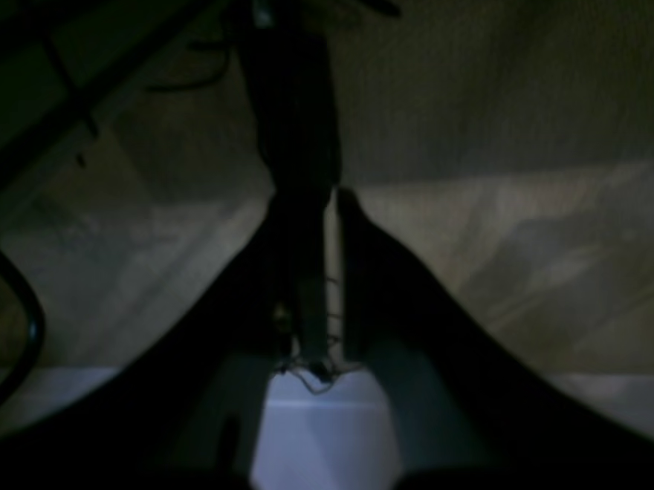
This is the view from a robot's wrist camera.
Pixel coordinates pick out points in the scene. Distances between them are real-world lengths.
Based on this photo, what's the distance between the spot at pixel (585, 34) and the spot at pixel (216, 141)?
around 53.9 cm

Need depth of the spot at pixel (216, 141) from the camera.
around 65.9 cm

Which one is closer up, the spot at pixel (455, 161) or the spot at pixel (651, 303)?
the spot at pixel (455, 161)

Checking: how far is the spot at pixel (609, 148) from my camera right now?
around 62.6 cm

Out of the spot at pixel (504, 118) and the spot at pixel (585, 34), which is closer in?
the spot at pixel (585, 34)

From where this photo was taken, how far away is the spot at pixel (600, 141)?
around 62.0 cm

